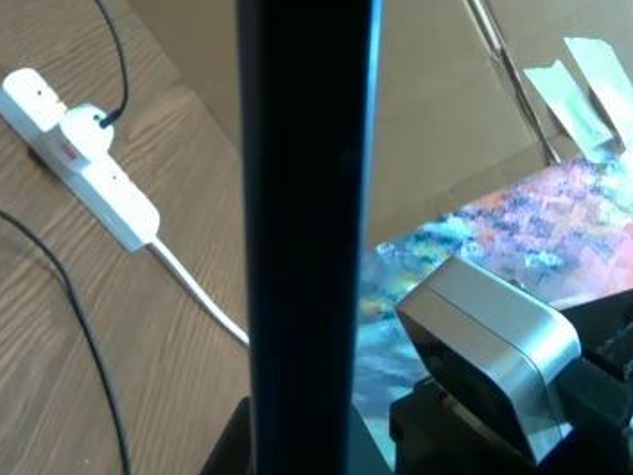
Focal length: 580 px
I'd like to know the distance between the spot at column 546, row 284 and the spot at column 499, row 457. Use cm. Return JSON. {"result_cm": 99.2}
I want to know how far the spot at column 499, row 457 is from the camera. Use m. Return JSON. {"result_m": 0.181}
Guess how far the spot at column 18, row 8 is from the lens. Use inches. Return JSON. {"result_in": 24.3}
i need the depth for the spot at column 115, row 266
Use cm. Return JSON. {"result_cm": 58.2}
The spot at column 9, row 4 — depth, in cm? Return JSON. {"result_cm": 60.9}
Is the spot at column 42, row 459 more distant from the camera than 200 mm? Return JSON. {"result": true}
